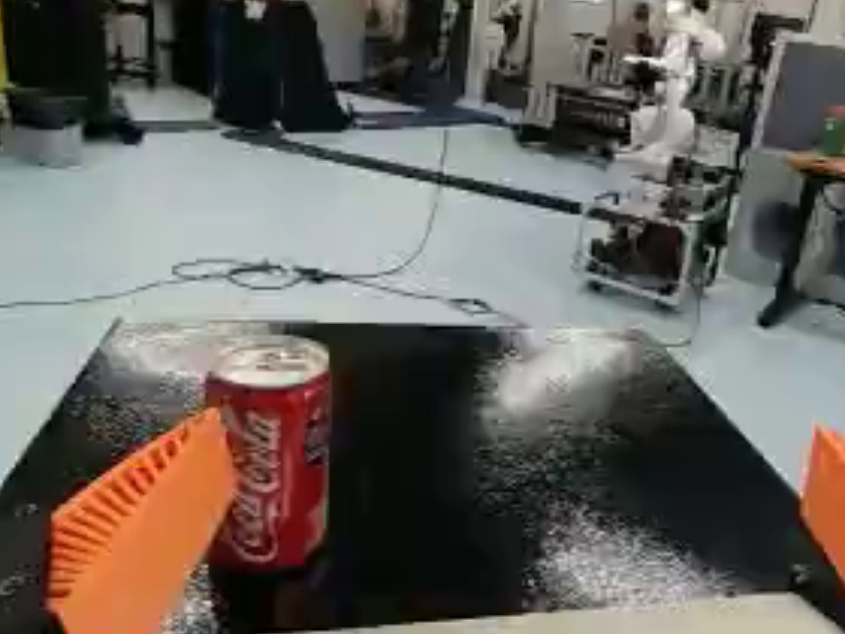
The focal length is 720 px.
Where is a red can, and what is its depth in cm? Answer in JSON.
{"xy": [273, 378], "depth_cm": 36.0}
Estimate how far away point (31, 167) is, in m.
3.86
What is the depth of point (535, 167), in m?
5.66
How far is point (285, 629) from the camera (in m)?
0.34
